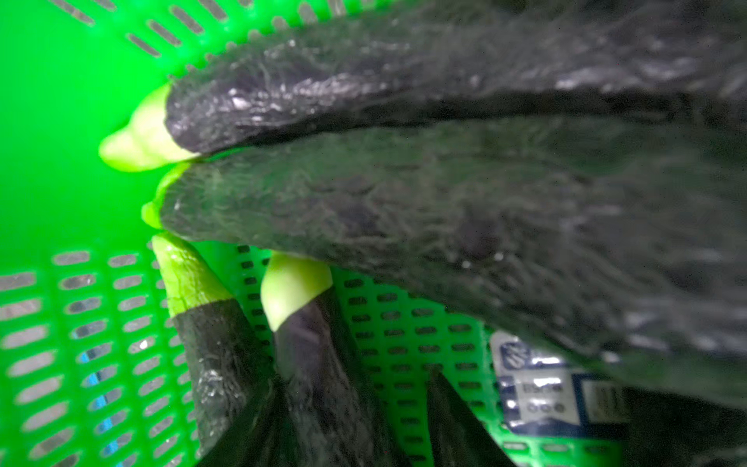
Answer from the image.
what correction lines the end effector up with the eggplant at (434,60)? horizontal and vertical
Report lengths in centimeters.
right 1 centimetre and up 9 centimetres

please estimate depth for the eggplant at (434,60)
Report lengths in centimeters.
approximately 5 centimetres

